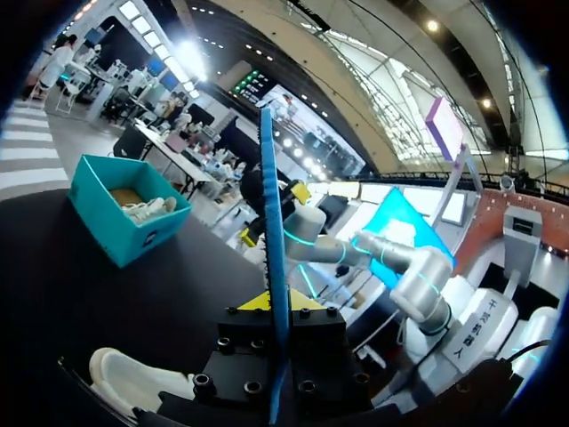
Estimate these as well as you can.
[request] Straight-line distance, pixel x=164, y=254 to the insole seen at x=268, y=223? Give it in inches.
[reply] 23.1 inches
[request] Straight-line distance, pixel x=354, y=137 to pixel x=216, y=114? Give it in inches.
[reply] 194.9 inches
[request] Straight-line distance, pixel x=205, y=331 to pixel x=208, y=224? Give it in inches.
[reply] 90.5 inches
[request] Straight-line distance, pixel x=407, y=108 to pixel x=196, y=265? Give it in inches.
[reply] 215.6 inches
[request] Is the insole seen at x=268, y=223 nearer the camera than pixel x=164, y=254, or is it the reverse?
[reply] the insole seen at x=268, y=223
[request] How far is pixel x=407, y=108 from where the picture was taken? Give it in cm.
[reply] 347.5 centimetres
